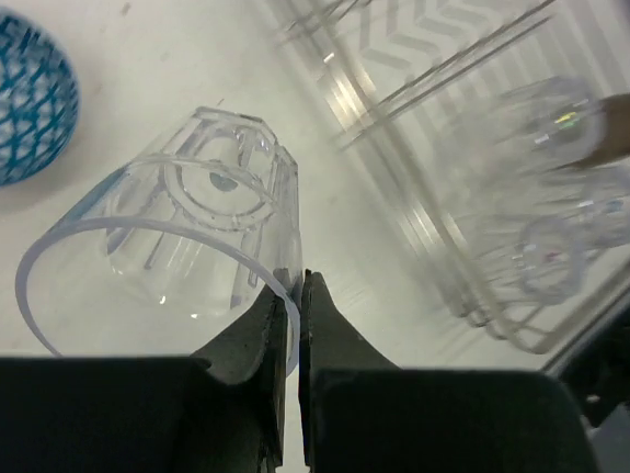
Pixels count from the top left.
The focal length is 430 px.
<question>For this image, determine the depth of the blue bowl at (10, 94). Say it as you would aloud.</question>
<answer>Thirty centimetres</answer>
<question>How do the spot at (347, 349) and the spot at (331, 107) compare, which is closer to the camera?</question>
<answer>The spot at (347, 349)</answer>
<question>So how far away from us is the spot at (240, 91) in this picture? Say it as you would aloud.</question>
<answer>Thirty-six centimetres</answer>
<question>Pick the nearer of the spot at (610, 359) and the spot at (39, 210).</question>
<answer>The spot at (39, 210)</answer>
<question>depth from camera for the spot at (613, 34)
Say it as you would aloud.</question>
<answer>Fifty centimetres</answer>
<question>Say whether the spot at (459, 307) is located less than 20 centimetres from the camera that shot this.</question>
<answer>Nope</answer>
